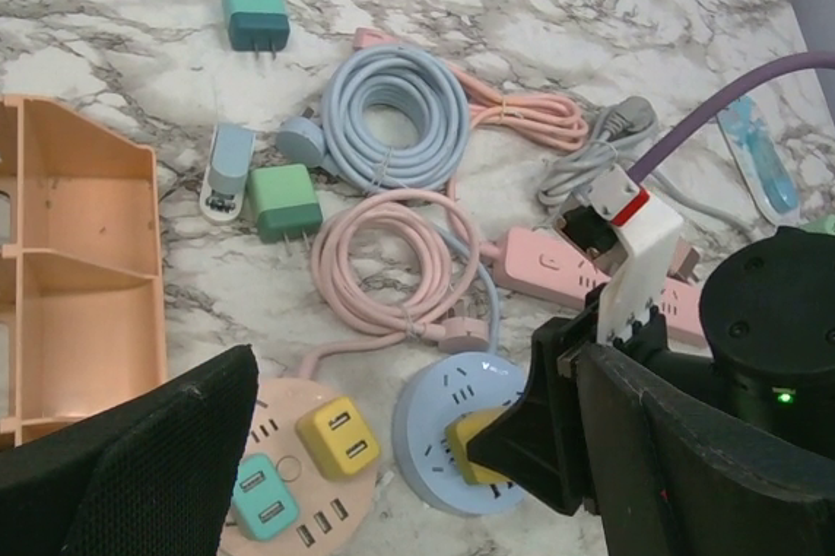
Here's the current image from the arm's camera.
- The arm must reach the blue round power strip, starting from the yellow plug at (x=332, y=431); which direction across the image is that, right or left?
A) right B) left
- A)
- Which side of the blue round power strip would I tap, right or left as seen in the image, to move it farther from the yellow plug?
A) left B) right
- A)
